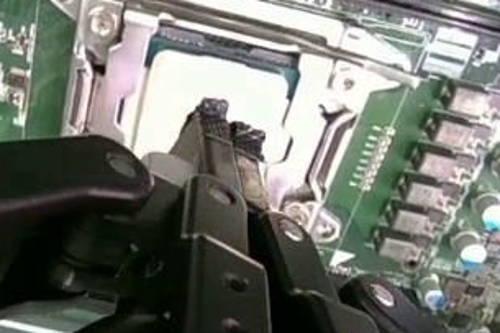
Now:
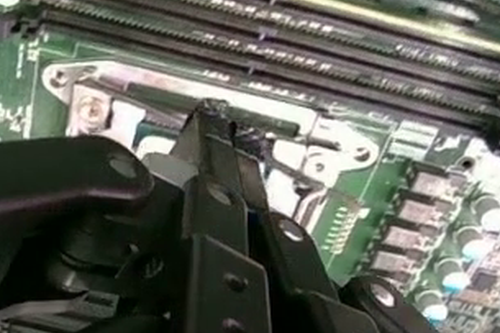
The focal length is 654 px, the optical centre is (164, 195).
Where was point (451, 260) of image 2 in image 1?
[490, 194]
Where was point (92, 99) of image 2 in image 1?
[102, 10]
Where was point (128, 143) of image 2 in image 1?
[140, 63]
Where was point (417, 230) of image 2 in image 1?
[454, 158]
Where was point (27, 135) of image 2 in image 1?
[30, 58]
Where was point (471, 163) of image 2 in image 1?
out of view
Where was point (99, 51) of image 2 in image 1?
out of view
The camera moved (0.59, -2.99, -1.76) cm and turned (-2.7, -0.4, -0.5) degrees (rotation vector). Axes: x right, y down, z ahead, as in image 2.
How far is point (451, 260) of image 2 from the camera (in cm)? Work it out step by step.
In image 1: (490, 194)
Lens distortion: small
With the camera's turn undone = (490, 194) rotated by (2.7, 0.4, 0.5) degrees = (496, 166)
Disparity in y = 166 - 260 = -94 px
Pixels from centre = 166 - 195 = -29 px
Depth = (focal length * move down - pixels from centre * move ahead) / disparity = (654 * (-2.99) - (-29) * (-1.76)) / (-94) = (-1955.46 - 51.04) / (-94) = -2006.5 / (-94) = 21.3 cm
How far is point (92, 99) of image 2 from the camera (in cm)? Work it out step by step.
In image 1: (102, 10)
Lens distortion: small
With the camera's turn undone = (102, 10) rotated by (2.7, 0.4, 0.5) degrees = (108, -24)
Disparity in y = -24 - 99 = -123 px
Pixels from centre = -24 - 195 = -219 px
Depth = (focal length * move down - pixels from centre * move ahead) / disparity = (654 * (-2.99) - (-219) * (-1.76)) / (-123) = (-1955.46 - 385.44) / (-123) = -2340.9 / (-123) = 19.0 cm
